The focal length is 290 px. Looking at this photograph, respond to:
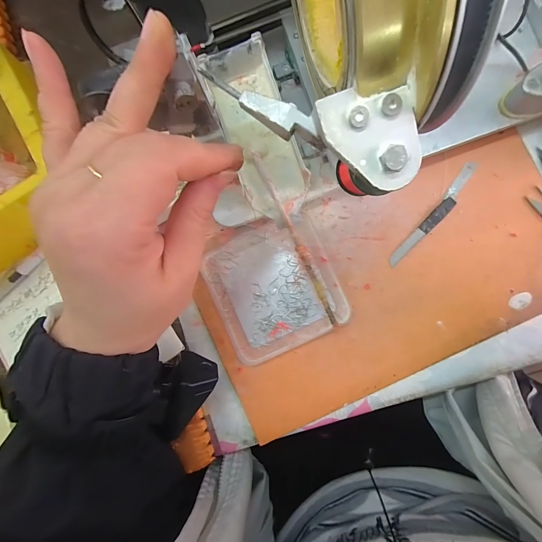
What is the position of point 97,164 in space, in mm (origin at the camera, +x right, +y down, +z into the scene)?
(-71, -43, 127)

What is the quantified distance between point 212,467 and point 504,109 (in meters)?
0.415

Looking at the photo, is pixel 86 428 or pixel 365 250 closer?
pixel 86 428

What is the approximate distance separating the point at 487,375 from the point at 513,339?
38 millimetres

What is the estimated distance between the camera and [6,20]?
1.056ft

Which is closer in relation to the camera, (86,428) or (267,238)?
(86,428)

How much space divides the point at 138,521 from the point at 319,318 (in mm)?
192

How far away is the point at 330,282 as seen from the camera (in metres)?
0.259

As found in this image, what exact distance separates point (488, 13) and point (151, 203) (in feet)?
0.420

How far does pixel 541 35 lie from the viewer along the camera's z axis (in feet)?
0.771

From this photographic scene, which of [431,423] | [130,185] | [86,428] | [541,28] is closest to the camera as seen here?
[130,185]

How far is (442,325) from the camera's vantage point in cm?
24.7

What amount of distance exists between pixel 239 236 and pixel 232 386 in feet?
0.446

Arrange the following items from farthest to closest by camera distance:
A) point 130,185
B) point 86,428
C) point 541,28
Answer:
point 541,28 → point 86,428 → point 130,185

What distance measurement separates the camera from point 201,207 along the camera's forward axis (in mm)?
146

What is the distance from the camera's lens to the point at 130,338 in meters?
0.155

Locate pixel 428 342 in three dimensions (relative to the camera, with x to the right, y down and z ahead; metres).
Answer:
(0.137, 0.063, 0.246)

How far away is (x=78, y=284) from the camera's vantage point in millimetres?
131

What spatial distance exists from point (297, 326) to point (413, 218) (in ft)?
0.460

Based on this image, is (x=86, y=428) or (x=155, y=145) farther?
(x=86, y=428)

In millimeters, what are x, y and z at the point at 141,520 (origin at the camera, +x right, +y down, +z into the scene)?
(-86, 168, 195)

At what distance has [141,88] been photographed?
0.128 meters

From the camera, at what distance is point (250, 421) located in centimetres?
25.7
